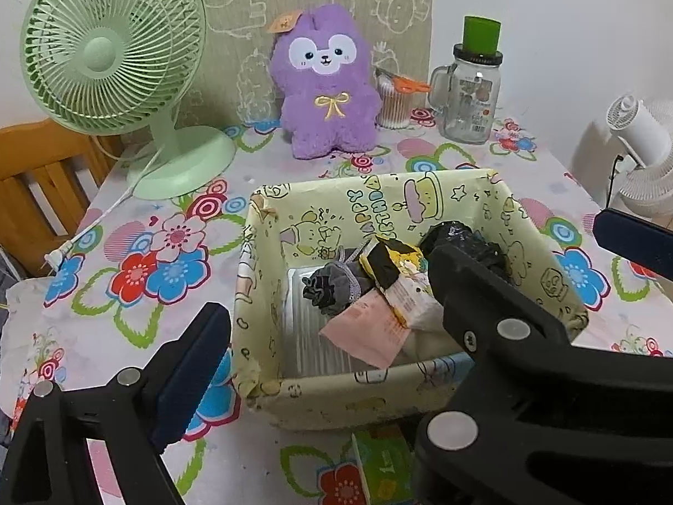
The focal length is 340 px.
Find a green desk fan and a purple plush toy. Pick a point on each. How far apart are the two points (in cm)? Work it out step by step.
Green desk fan: pixel (115, 25), depth ≈ 22.0 cm
Purple plush toy: pixel (321, 60), depth ≈ 41.3 cm
Difference in the image plane ≈ 17.9 cm
Depth difference = 41.3 - 22.0 = 19.3 cm
Distance = sqrt(difference in the image plane^2 + depth difference^2) = sqrt(17.9^2 + 19.3^2) = 26.3 cm
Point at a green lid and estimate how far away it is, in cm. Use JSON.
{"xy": [480, 32], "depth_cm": 38.8}
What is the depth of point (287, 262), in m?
0.290
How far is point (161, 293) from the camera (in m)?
0.286
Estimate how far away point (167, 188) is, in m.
0.396
